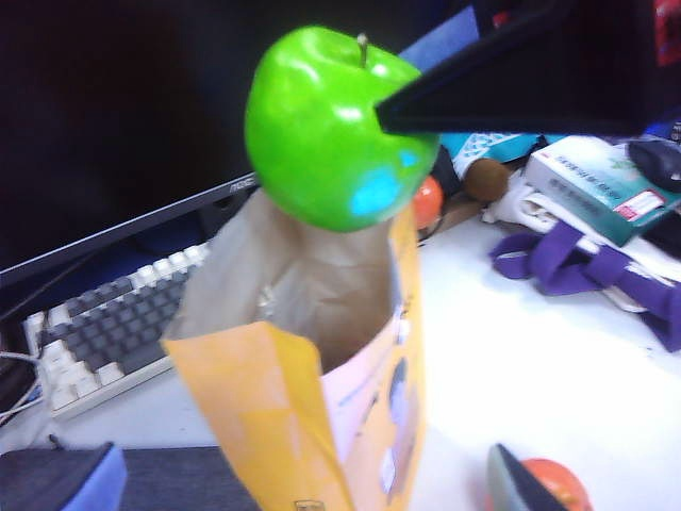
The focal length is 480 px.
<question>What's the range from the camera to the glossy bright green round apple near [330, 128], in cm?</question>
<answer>It's 17.2 cm away.</answer>
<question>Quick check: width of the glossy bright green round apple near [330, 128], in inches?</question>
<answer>3.0 in wide.</answer>
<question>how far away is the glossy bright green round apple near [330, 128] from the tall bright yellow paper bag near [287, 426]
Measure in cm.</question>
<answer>~16.0 cm</answer>
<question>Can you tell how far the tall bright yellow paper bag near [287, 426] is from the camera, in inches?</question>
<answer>About 10.0 in from the camera.</answer>
